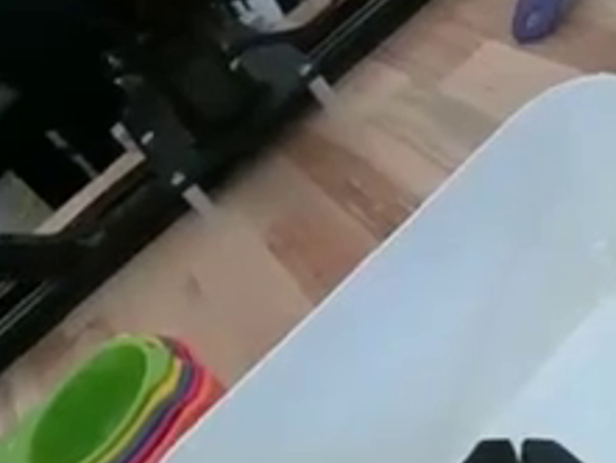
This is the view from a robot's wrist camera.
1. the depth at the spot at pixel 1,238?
59.8 centimetres.
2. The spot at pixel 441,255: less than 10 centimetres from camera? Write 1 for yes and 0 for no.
0
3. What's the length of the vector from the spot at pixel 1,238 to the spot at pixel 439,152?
It's about 29.0 centimetres.
